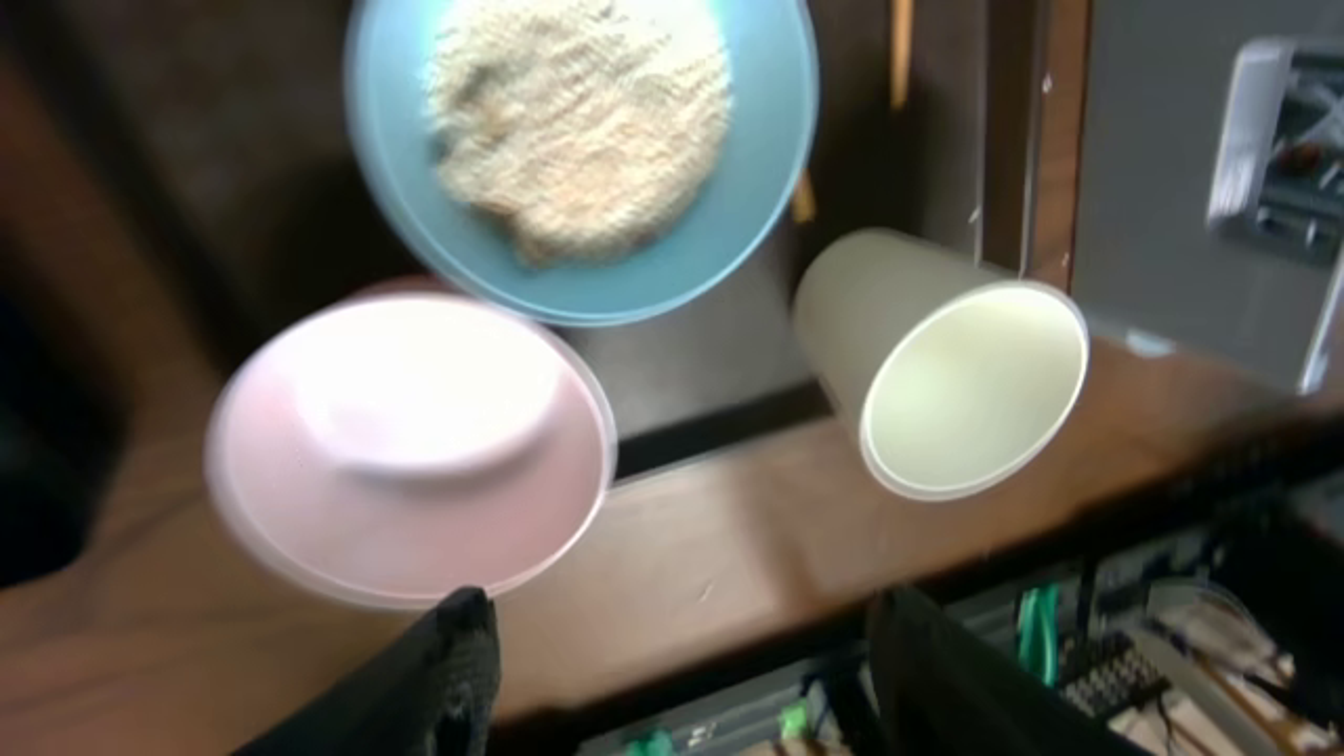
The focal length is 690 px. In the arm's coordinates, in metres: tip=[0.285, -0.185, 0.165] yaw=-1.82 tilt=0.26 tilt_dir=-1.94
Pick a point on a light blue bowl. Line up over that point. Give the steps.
Light blue bowl: at (572, 295)
Where the gripper would land: (566, 294)
Offset right in the picture ≈ 0.001 m
Offset up in the picture ≈ -0.001 m
Picture right, in the arm's axes = (cos(yaw), sin(yaw)) = (cos(-1.82), sin(-1.82)) = (-0.247, -0.969)
Picture up, in the arm's axes = (-sin(yaw), cos(yaw)) = (0.969, -0.247)
Move = offset right · picture right + offset up · picture up = 0.001 · (-0.247, -0.969) + (-0.001) · (0.969, -0.247) = (-0.001, -0.001) m
Target = tip + move = (0.285, -0.185) + (-0.001, -0.001) = (0.284, -0.186) m
Length of the move = √((-0.001)² + (-0.001)²) = 0.001 m
Lined up before moving (within 0.02 m)? 0.001 < 0.02, so yes
